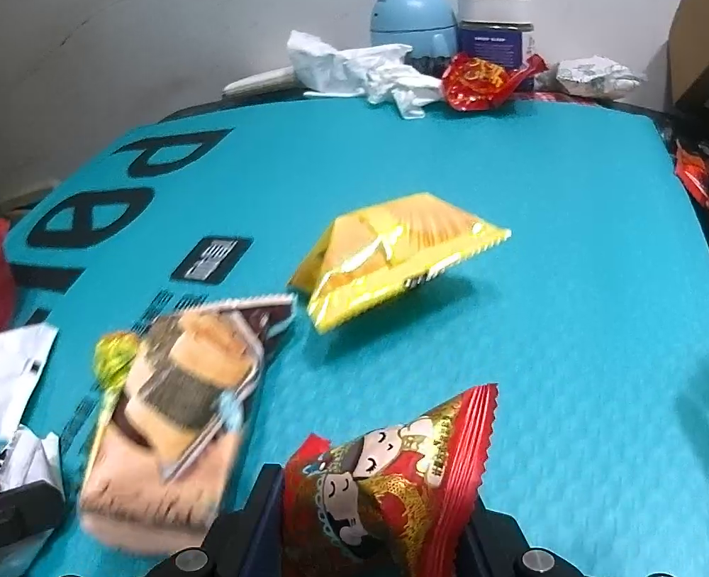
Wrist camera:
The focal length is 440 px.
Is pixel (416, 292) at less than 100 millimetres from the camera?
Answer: no
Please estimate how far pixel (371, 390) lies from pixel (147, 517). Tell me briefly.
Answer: 87 millimetres
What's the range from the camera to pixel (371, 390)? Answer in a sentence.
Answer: That's 151 millimetres.
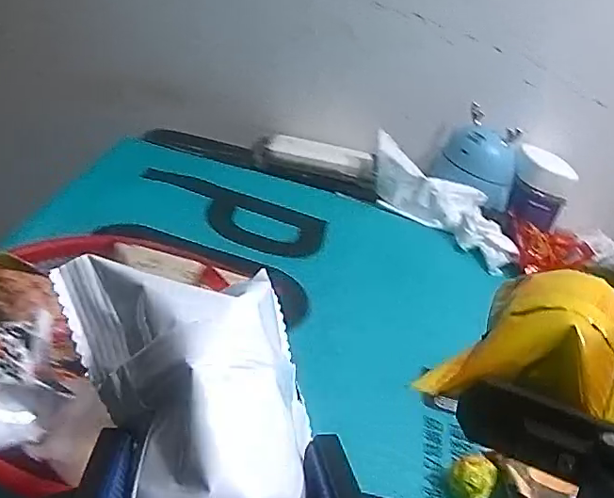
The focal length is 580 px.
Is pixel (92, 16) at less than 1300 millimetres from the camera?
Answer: yes
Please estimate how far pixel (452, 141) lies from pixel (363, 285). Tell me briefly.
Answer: 228 millimetres
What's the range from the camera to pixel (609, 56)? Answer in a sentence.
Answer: That's 568 millimetres.
